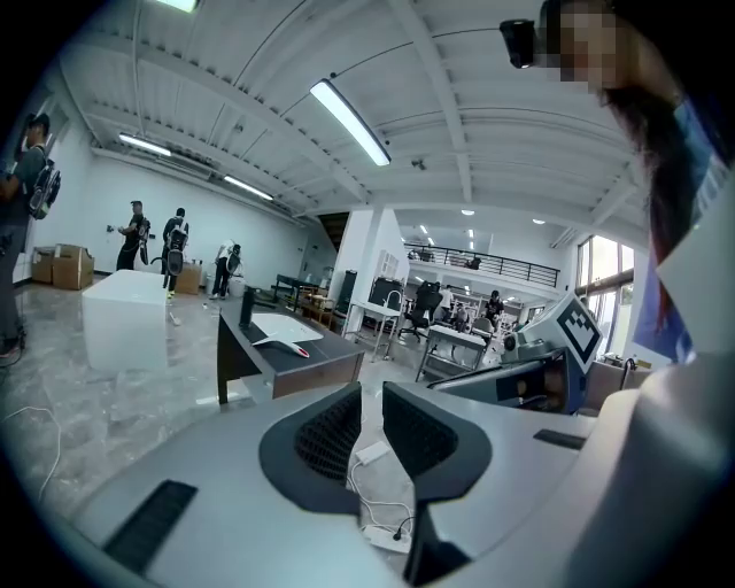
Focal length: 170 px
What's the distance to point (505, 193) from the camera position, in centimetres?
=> 192.8 cm
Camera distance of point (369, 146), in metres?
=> 1.579 m
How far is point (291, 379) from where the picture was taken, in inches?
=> 18.8 in
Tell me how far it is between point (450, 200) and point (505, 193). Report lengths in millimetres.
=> 843 mm
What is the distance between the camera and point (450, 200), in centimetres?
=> 236.7 cm
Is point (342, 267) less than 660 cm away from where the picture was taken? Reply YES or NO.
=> YES
